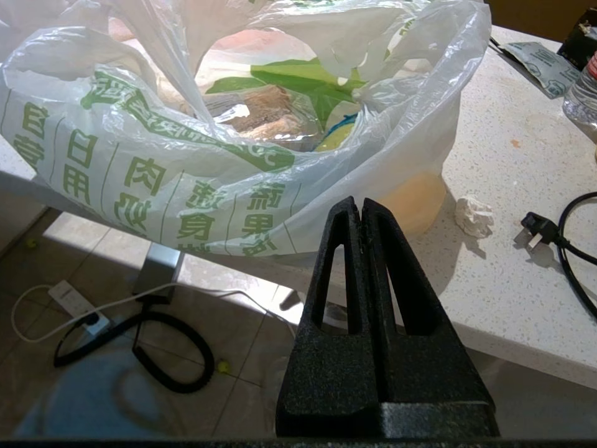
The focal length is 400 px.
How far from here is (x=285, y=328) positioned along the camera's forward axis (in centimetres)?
120.2

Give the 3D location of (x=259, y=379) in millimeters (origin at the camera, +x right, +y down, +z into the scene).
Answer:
(-104, 426, 1101)

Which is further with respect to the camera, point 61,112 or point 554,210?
point 554,210

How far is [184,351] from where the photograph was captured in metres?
1.165

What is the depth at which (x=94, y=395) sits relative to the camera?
1.073m

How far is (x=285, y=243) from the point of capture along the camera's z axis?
0.320 meters

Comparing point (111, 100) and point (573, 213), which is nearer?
point (111, 100)

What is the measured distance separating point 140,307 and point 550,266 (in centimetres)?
115.1

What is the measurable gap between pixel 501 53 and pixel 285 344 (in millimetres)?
897

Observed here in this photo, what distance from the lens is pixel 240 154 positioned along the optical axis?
0.332 m

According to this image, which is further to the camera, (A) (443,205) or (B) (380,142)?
(A) (443,205)

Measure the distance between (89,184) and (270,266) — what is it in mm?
157

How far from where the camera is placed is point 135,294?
1.272 metres

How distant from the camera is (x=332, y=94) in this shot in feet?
1.497

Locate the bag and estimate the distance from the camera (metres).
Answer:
(206, 136), 0.334 metres

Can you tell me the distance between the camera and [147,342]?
1.184 meters

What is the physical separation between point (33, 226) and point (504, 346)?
152.1 centimetres

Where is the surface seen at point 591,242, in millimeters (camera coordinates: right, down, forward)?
(320, 21, 413)
